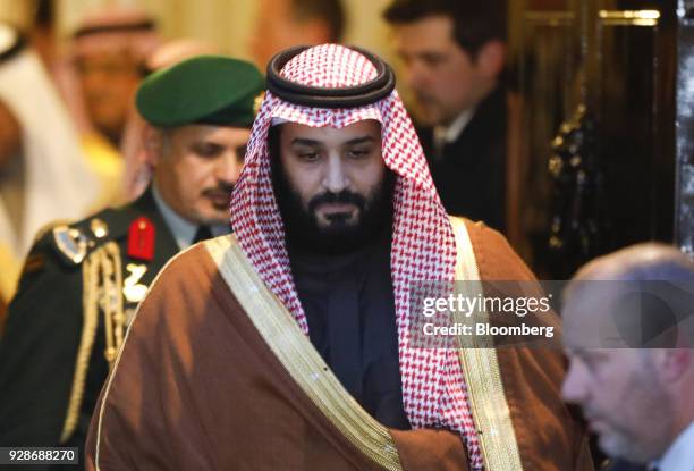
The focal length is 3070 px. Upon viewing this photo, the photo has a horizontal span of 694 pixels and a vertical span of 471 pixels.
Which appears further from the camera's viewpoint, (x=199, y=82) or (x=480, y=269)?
(x=199, y=82)

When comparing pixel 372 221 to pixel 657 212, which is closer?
pixel 372 221

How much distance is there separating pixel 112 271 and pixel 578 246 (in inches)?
90.7

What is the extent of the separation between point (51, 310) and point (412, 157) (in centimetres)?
189

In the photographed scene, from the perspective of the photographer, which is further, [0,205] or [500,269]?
[0,205]

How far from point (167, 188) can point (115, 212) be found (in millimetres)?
179

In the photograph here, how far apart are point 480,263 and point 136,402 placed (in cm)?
94

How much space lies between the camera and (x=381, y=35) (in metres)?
12.7

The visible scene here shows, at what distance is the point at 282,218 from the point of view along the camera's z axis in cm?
766

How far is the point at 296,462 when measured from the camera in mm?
6937

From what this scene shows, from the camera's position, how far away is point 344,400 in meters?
6.99

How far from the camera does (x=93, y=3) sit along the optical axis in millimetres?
12711

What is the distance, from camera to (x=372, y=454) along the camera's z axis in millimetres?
6949

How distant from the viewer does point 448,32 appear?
12641 millimetres

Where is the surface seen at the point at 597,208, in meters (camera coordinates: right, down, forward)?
(0.89, -0.10, 10.88)

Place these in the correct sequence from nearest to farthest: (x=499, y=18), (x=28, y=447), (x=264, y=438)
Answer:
(x=264, y=438) → (x=28, y=447) → (x=499, y=18)

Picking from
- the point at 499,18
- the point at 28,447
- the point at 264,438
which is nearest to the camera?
the point at 264,438

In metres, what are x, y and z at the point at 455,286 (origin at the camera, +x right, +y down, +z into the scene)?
(0.26, 0.12, 7.47)

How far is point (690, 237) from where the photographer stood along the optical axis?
364 inches

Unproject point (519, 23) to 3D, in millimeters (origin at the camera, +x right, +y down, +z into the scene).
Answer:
(695, -852, 12344)

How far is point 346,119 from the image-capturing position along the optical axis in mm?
7285

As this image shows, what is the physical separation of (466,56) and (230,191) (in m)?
3.38

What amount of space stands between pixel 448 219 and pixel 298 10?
17.5 ft
